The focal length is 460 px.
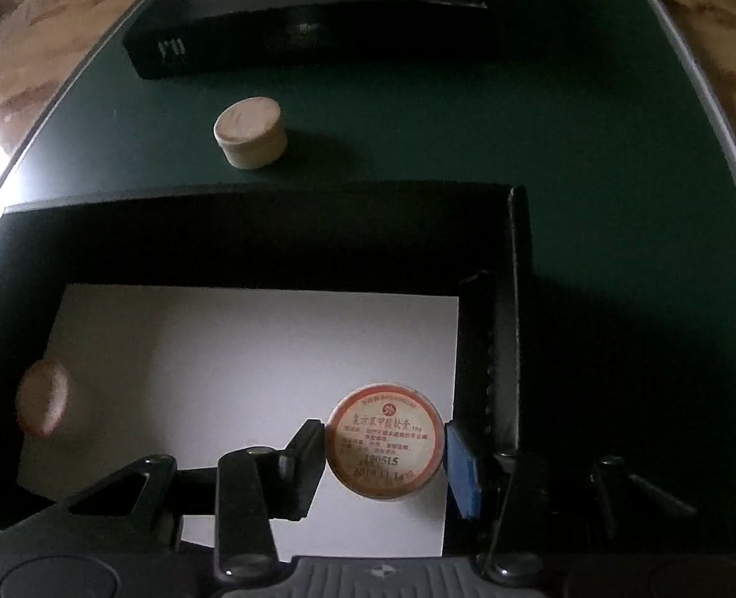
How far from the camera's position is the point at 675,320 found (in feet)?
0.623

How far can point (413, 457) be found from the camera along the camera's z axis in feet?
0.435

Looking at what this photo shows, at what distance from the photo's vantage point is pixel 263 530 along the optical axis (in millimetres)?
65

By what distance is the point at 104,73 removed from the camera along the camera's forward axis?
0.342m

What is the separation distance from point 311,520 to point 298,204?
0.404 feet

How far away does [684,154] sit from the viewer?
23.4cm

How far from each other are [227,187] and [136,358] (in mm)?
98

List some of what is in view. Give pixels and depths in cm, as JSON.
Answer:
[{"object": "flat black case", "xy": [288, 23], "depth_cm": 27.0}, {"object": "green mat", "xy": [606, 141], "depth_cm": 24.3}, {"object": "small round ointment jar", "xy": [384, 440], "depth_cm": 13.5}]

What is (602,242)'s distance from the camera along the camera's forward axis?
212 mm

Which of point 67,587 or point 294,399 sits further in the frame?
point 294,399

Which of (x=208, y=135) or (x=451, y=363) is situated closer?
(x=451, y=363)

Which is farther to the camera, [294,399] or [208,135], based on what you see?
[208,135]

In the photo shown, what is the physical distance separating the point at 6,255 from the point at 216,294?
4.96 inches

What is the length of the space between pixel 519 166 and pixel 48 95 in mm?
459

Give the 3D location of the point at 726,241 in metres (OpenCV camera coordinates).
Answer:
(0.201, -0.035, 0.205)

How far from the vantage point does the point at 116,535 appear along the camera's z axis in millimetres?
58

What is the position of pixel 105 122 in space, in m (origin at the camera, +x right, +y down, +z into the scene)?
(-0.204, -0.138, 0.303)

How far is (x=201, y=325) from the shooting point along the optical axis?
0.211m
